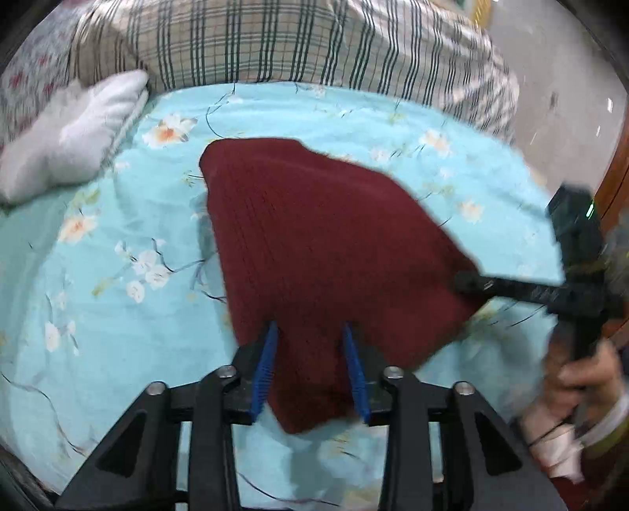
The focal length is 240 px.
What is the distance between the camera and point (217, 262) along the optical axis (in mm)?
221

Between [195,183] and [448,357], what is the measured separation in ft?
1.161

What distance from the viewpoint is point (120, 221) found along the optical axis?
0.226 metres

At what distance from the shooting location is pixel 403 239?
0.518 ft

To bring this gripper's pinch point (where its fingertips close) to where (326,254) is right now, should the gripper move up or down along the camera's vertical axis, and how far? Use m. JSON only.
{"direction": "up", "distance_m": 0.041}

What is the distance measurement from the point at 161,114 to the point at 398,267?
0.557 metres

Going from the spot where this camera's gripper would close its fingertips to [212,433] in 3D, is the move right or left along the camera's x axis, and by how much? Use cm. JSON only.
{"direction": "left", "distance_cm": 2.6}

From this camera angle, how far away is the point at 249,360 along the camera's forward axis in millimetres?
85

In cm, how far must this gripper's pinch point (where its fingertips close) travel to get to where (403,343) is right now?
5.6

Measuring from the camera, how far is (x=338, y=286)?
13.6 centimetres

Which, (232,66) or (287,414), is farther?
(232,66)

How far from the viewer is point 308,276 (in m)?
0.135

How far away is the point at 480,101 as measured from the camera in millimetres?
604

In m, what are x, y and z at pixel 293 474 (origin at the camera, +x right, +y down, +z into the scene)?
(-0.013, 0.148, 0.124)

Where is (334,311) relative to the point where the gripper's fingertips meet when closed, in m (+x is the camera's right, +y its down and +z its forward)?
(0.013, -0.009, 0.000)

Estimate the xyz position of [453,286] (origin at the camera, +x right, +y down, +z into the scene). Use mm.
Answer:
(102, 16, 153)

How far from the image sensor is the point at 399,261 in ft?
0.491

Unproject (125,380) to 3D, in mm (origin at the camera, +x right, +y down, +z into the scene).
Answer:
(-147, 92, 135)

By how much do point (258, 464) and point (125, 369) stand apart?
0.418 ft

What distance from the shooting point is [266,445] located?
13.5 centimetres

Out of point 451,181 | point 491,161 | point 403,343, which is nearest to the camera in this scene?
point 403,343

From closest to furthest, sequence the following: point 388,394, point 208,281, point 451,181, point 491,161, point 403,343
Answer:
point 388,394 < point 403,343 < point 208,281 < point 451,181 < point 491,161

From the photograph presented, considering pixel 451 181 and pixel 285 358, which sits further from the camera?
pixel 451 181

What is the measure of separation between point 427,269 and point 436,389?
9.9 centimetres

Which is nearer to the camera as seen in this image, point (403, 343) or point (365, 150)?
point (403, 343)

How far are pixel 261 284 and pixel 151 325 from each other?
0.399ft

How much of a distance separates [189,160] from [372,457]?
0.422 m
